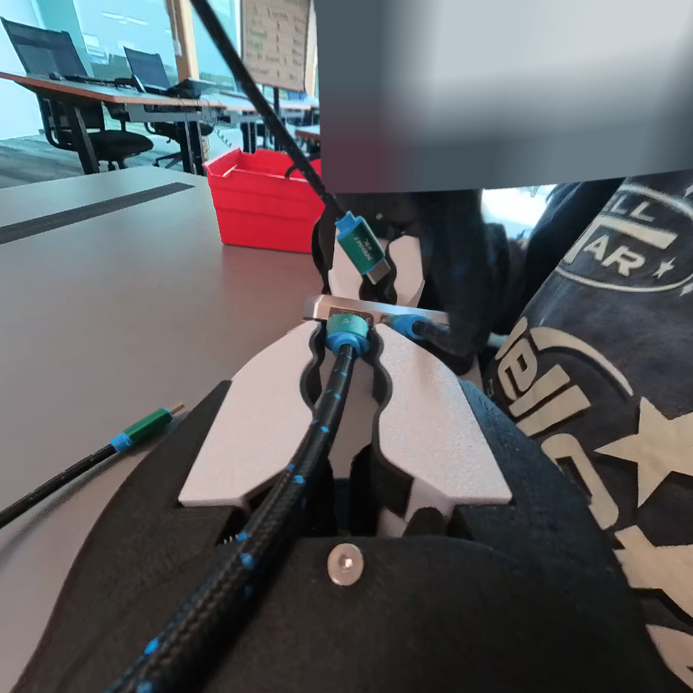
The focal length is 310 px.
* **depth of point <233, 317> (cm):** 32.0
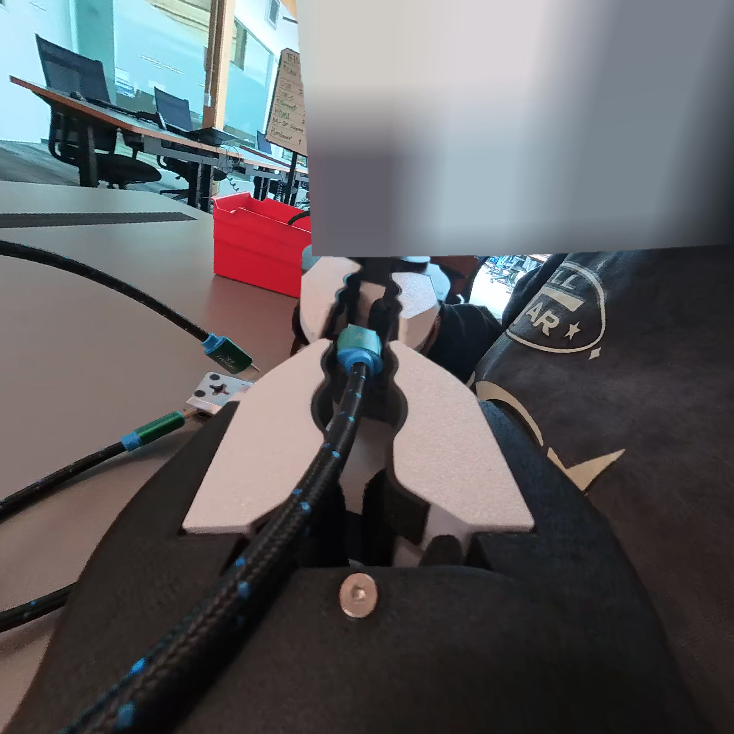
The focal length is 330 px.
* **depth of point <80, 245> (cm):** 41.5
